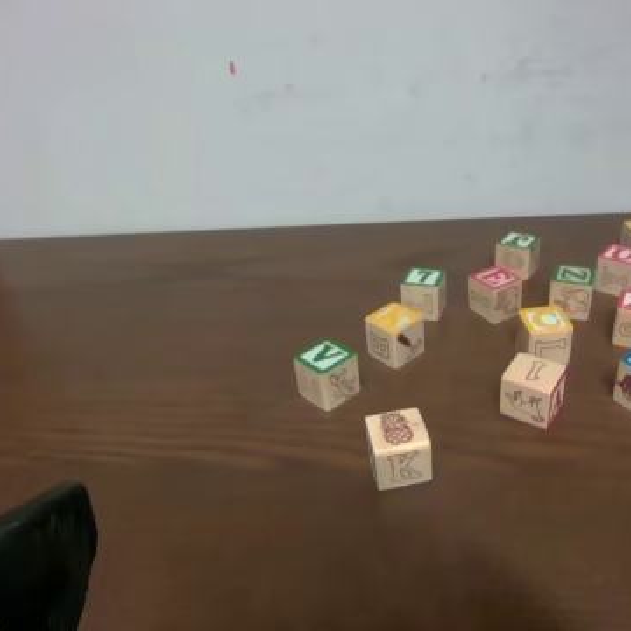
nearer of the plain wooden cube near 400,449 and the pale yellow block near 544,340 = The plain wooden cube
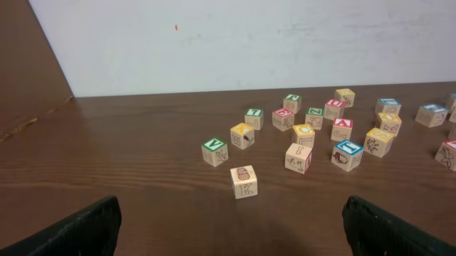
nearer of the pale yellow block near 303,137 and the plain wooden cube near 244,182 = The plain wooden cube
